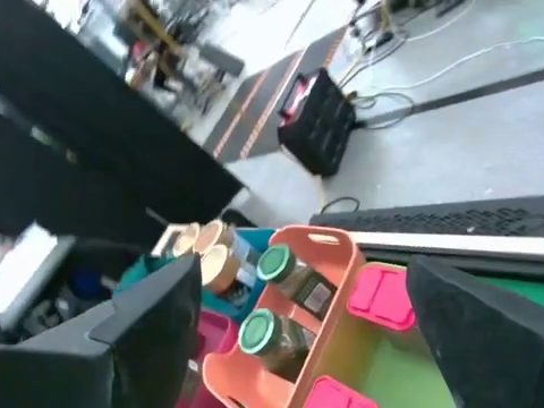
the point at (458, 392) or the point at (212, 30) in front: the point at (458, 392)
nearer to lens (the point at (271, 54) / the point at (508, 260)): the point at (508, 260)
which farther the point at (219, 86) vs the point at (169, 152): the point at (219, 86)
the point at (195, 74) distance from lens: 4.85 m
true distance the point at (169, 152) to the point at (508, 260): 2.18 m
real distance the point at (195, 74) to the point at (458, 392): 5.18 m
